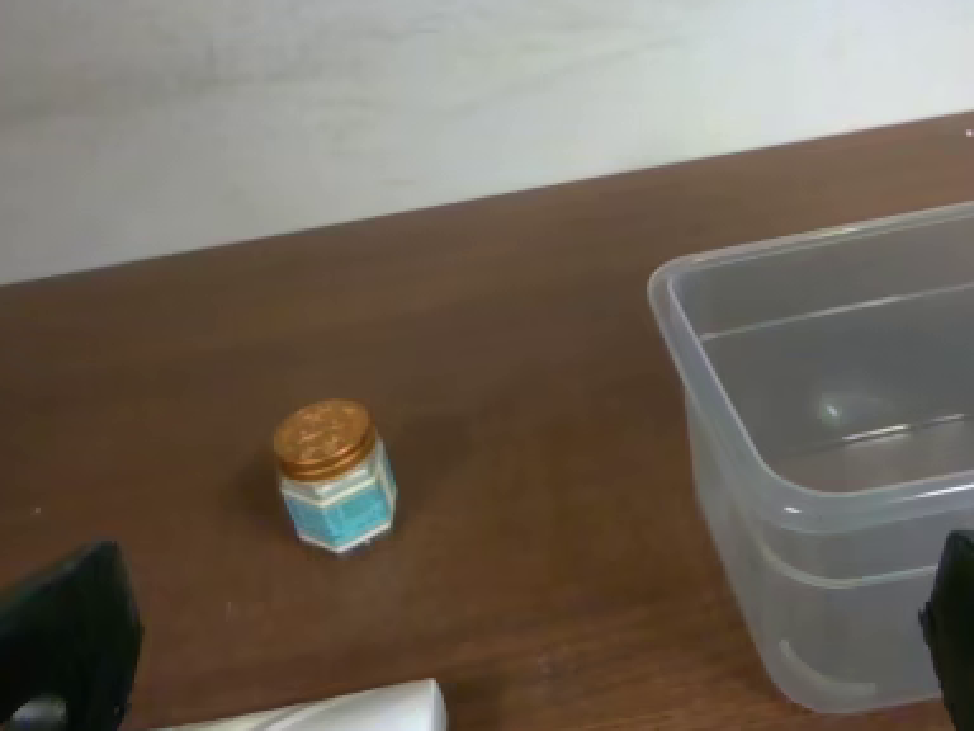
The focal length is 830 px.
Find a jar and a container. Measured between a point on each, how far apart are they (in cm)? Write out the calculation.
Jar: pixel (338, 486), depth ≈ 31.5 cm
Container: pixel (934, 359), depth ≈ 33.3 cm
Gap across the image ≈ 24.2 cm
Depth gap = 33.3 - 31.5 = 1.8 cm
Distance = √(gap across the image² + depth gap²) = √(24.2² + 1.8²) = 24.3 cm
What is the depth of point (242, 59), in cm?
55.6
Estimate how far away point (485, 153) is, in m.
0.61
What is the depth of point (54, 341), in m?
0.52
